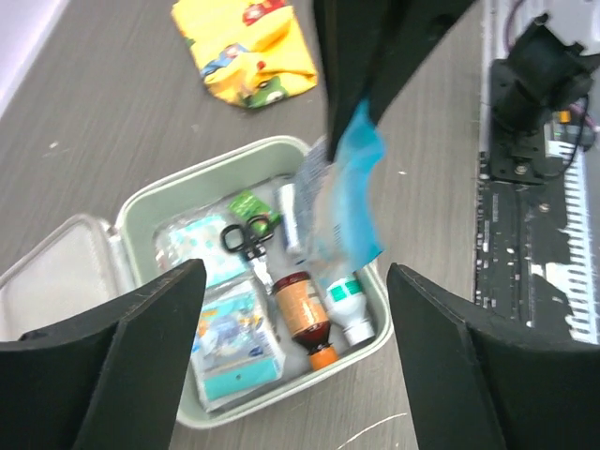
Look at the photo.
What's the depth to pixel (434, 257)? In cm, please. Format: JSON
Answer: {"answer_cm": 44.1}
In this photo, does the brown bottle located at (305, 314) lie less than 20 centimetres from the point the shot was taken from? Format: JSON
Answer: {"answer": false}
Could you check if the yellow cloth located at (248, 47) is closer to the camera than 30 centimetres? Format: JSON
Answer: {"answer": false}
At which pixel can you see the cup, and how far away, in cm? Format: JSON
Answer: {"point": null, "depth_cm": null}
